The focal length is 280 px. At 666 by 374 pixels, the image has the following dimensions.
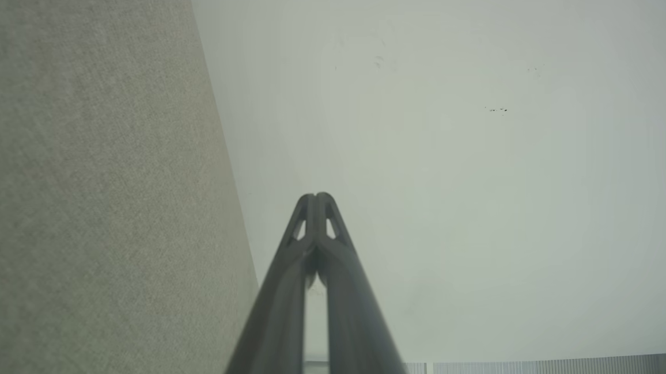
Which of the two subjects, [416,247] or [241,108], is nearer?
[241,108]

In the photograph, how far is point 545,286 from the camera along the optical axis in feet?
2.83

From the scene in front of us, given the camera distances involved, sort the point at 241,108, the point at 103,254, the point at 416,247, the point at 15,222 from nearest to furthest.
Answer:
the point at 15,222
the point at 103,254
the point at 241,108
the point at 416,247

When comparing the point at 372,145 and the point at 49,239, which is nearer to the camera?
the point at 49,239

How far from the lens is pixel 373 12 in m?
0.47

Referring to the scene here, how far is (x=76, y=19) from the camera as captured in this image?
141 millimetres

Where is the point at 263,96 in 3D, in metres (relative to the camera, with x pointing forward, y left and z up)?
(0.543, 0.136, 0.176)

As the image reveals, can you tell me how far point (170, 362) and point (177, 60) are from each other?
0.26 meters

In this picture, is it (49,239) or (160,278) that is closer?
(49,239)

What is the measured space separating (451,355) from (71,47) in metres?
1.23

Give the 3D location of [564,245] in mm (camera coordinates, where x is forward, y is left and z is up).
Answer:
(767, -639, -163)

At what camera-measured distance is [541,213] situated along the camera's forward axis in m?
0.71

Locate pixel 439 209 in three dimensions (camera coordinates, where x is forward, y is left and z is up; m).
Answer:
(0.702, -0.264, -0.056)

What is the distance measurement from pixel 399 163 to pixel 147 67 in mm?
519

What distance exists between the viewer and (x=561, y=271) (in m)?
0.83

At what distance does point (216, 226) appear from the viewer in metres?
0.32

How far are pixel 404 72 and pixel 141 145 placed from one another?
0.46 meters

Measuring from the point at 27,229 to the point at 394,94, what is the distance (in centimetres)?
53.6

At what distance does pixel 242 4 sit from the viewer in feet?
1.50

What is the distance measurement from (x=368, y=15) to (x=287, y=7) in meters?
0.14

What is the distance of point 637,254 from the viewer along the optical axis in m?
0.76

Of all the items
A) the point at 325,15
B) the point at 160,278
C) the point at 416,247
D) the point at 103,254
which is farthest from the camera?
the point at 416,247

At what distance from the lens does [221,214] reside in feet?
1.09
